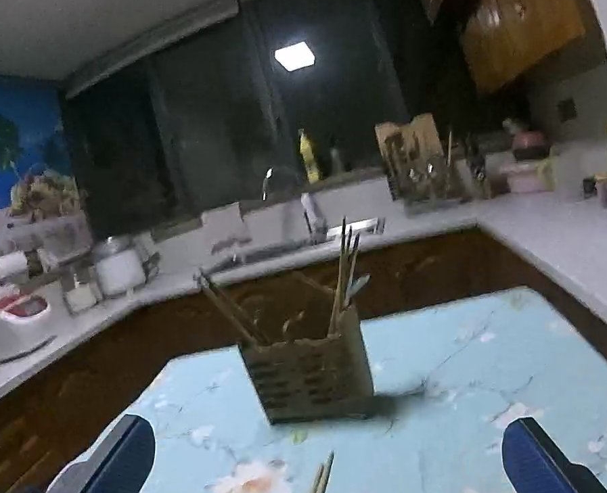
> Distance, pixel column 497, row 168 to pixel column 451, row 202 (m)?
Roughly 0.28 m.
> Does pixel column 451, row 202 sit beyond the 4 m mark from the camera? (Y/N)
N.
> distance camera pixel column 547, row 137
Answer in m.
Roughly 1.72 m.
> If I'm looking through this camera, how far away is pixel column 126, row 163 (m)?
Roughly 2.45 m.
> Now find how far pixel column 95, row 376 is from pixel column 322, row 29. Answer in m.
Roughly 2.01 m.
> Compare the depth of pixel column 497, row 168 and pixel column 235, row 465. Which is farther?
Pixel column 497, row 168.
